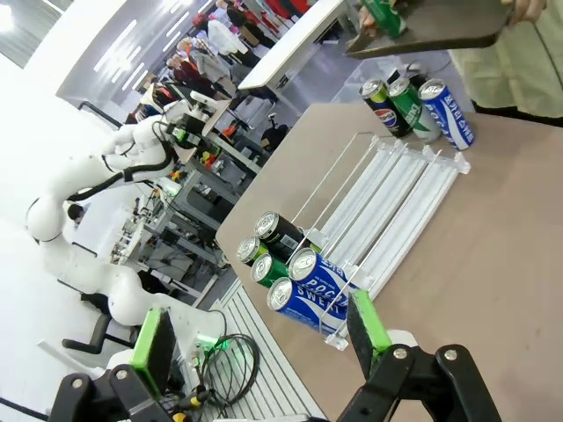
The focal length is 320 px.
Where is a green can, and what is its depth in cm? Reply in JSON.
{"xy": [266, 270], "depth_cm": 51.2}
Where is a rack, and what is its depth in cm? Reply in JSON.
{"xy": [401, 182], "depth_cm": 57.6}
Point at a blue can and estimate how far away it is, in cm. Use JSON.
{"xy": [311, 272], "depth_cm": 43.4}
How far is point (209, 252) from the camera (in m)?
2.894
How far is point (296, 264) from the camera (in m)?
0.460
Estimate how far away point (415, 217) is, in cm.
51.1
